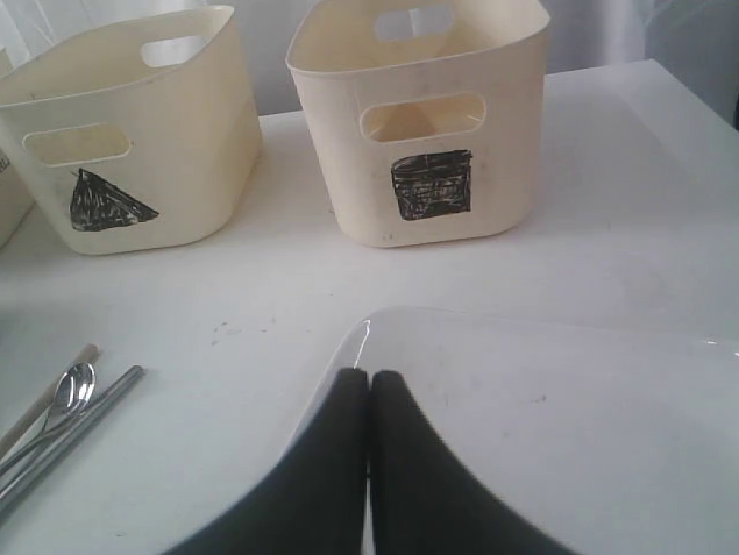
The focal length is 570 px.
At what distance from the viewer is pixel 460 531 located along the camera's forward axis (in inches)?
2.58

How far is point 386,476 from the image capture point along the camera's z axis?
8.2 cm

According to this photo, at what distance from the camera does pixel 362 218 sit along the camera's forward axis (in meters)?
0.449

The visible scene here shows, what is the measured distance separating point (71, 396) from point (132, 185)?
0.174 metres

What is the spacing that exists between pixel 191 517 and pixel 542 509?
7.10 inches

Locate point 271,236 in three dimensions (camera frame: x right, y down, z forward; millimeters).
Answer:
(-89, -37, 521)

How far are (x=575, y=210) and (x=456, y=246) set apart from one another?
102 mm

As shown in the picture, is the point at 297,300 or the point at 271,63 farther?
the point at 271,63

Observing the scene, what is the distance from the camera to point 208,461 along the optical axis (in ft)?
1.106

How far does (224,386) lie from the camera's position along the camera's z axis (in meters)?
0.382

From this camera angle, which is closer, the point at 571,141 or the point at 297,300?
the point at 297,300

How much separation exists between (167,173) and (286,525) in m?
0.446

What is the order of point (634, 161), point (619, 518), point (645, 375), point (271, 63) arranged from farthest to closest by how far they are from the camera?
point (271, 63), point (634, 161), point (645, 375), point (619, 518)

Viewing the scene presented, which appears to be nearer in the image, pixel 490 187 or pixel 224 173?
pixel 490 187

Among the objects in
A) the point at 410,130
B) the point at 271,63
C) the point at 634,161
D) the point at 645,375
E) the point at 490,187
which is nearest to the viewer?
the point at 645,375

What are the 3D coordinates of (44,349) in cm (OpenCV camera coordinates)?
(-24.9, 5.5, 44.7)

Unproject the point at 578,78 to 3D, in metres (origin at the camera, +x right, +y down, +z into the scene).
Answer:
(0.247, -0.235, 0.674)

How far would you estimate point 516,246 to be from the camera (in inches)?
17.43

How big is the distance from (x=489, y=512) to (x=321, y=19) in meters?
0.508

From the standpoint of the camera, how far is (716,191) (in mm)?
450

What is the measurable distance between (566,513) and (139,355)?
0.995 ft

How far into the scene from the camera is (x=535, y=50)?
351 mm

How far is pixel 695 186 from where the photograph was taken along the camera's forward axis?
0.460 m
